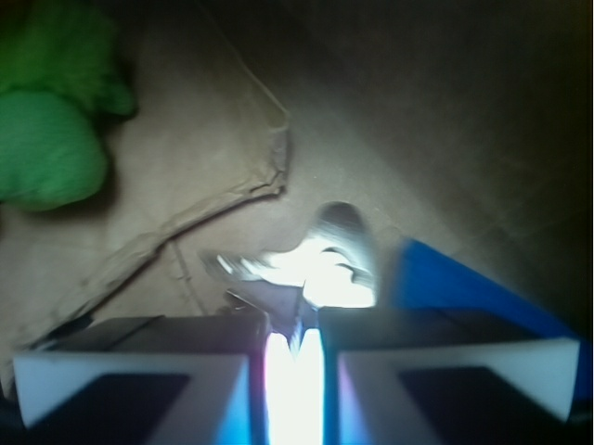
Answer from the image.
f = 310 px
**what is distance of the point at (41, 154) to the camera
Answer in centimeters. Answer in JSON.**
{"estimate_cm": 6.9}

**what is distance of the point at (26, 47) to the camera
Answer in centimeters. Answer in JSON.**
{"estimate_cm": 6.8}

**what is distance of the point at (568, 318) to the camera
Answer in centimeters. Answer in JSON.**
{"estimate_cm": 7.7}

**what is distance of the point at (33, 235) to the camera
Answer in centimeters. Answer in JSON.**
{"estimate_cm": 9.1}

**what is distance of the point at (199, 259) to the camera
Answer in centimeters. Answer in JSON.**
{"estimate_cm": 9.1}

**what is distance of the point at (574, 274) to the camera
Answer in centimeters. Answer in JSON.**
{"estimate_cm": 7.4}

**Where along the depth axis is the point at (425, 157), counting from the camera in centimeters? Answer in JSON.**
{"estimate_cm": 8.7}

